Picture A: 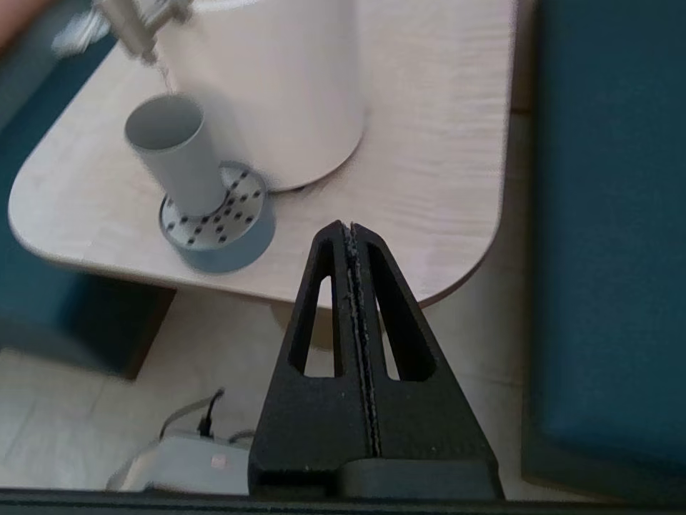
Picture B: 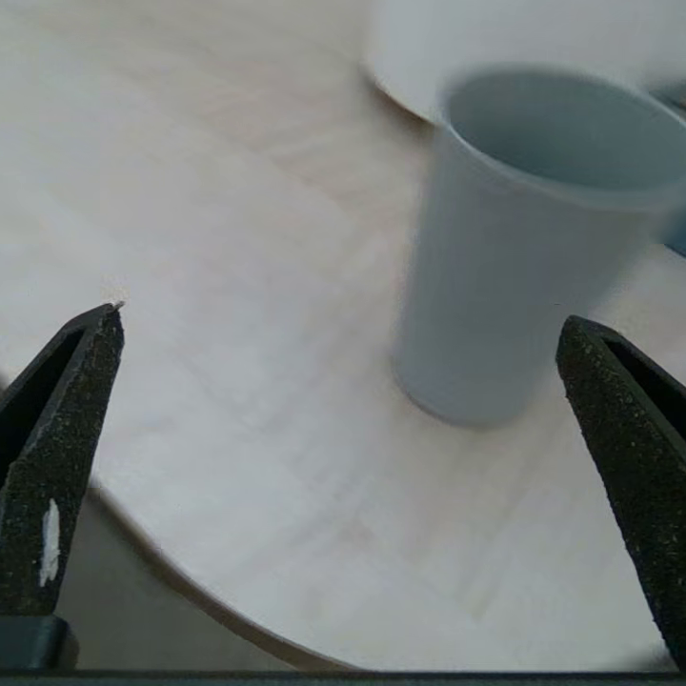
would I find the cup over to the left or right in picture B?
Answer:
right
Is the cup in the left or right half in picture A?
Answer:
left
